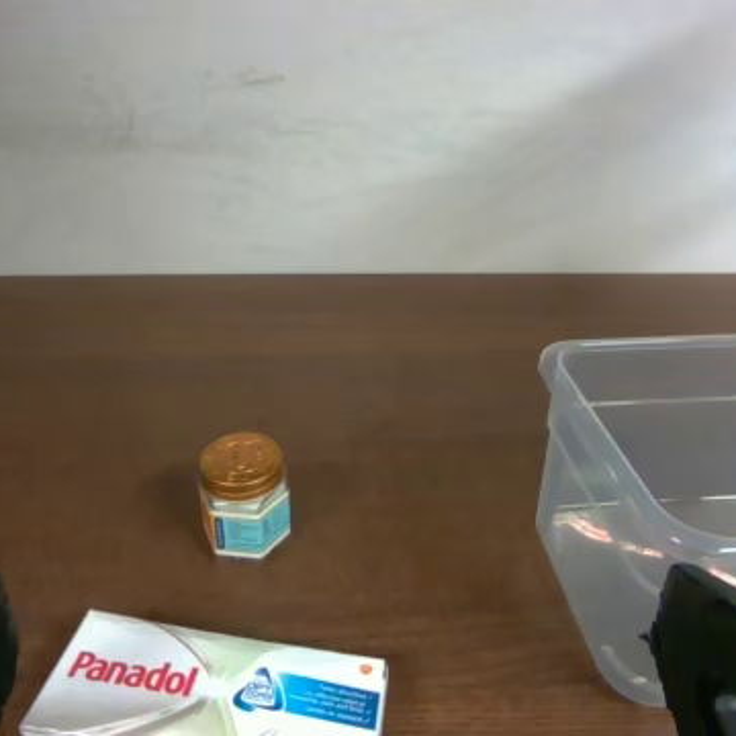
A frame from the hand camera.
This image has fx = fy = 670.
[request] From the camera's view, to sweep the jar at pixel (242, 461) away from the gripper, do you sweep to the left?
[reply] Yes.
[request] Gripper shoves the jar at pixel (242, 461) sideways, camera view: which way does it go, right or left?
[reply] Left.
